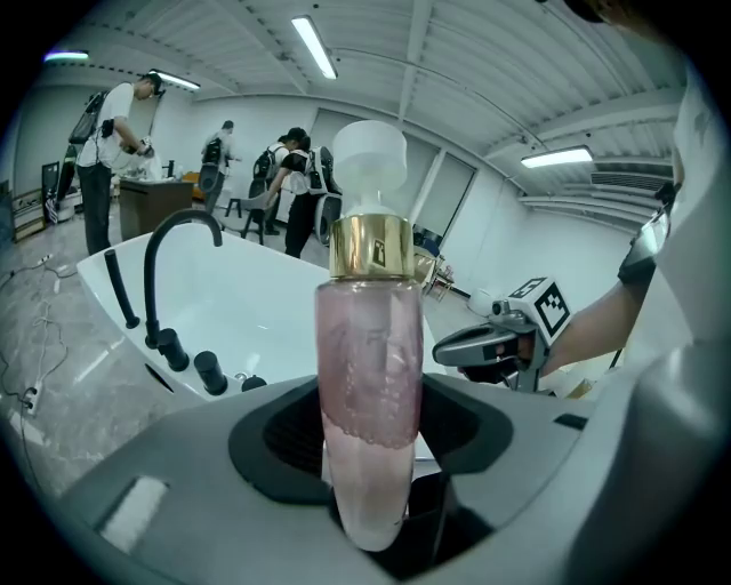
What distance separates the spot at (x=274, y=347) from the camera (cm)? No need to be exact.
It's 87 cm away.

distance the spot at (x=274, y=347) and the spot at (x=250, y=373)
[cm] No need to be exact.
Close to 20 cm.

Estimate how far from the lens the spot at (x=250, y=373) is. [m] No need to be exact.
I'd say 0.70 m.

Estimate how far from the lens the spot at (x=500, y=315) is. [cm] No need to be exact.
The depth is 22 cm.

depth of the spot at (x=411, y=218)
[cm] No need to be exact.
Looks like 334 cm.

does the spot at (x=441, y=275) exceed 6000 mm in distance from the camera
no

